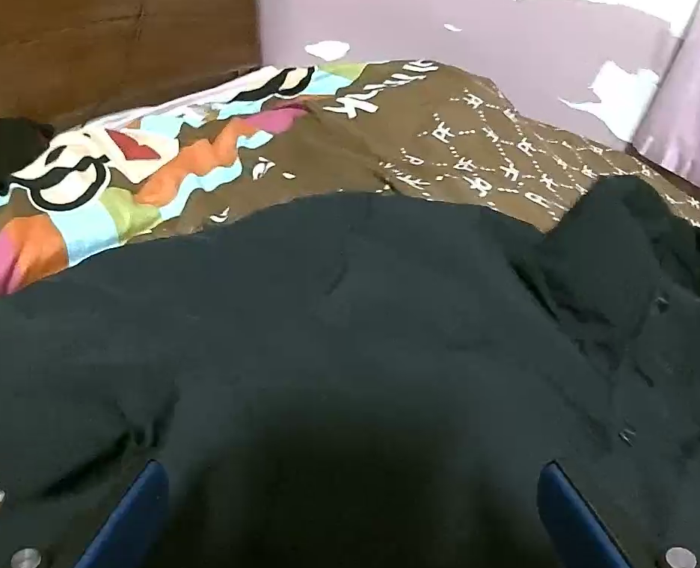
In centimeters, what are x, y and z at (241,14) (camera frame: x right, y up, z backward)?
(-26.8, 68.6, -99.2)

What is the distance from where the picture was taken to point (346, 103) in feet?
2.195

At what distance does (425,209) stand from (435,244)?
3.0cm

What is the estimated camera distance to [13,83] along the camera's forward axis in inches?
22.70

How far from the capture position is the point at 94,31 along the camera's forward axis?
26.72 inches

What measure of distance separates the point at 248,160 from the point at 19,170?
1.073 feet

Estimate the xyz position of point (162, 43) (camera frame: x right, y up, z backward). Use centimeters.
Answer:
(-39.6, 52.6, -83.1)

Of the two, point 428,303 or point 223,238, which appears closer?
point 428,303

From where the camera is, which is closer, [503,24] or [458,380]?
[458,380]

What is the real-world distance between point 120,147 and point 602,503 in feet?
2.108

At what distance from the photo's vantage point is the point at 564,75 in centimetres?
82.3

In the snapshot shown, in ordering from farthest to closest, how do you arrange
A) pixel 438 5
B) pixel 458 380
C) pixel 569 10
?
pixel 438 5
pixel 569 10
pixel 458 380

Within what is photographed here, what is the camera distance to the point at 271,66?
1170mm

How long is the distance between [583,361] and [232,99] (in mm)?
806

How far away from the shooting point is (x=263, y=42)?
1145 millimetres

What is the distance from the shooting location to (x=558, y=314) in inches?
10.42

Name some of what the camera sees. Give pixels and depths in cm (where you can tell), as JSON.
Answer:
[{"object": "wooden headboard", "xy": [10, 1]}, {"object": "large black padded jacket", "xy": [361, 337]}, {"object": "patterned bedspread", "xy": [436, 135], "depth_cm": 59.2}]

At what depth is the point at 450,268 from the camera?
25.0cm
